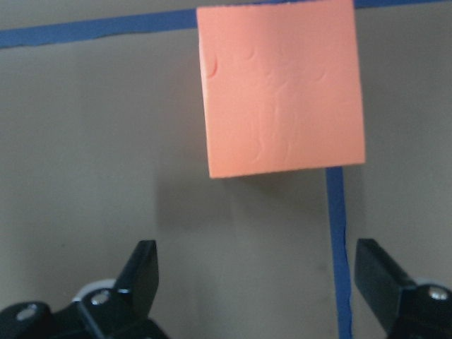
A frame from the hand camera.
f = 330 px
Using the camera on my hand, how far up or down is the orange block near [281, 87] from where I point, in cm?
7.5 cm up

